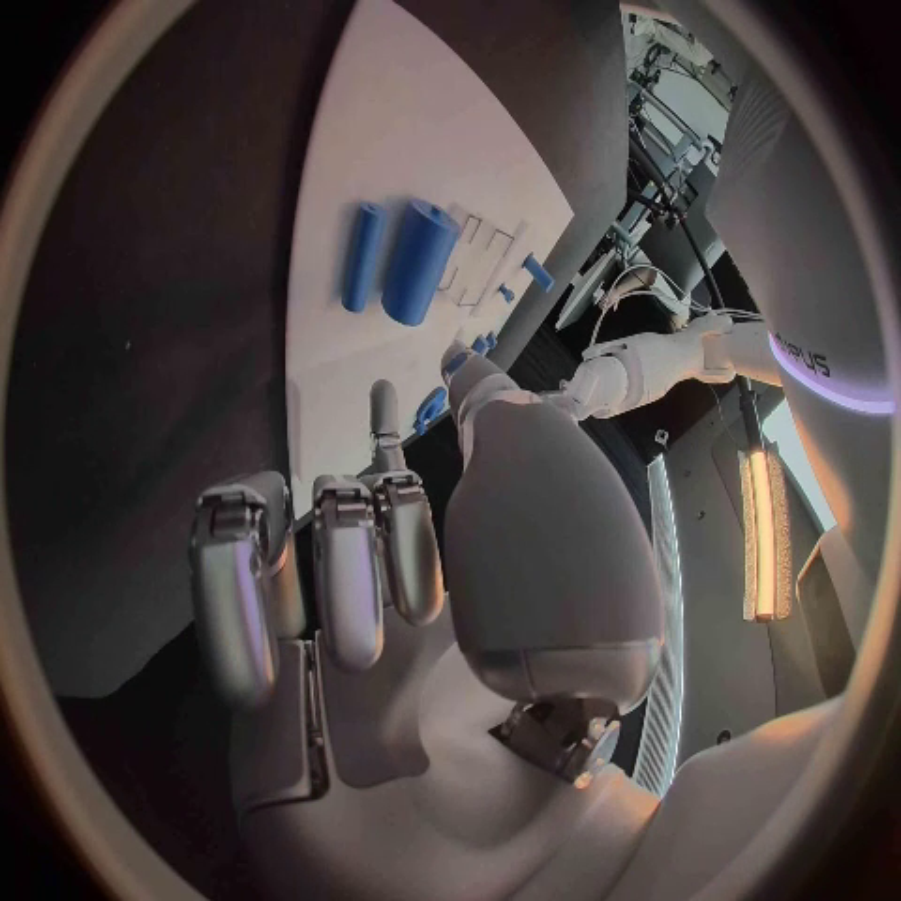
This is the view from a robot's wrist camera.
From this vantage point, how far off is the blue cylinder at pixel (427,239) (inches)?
~4.6 in
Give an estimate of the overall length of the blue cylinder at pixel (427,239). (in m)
~0.060 m
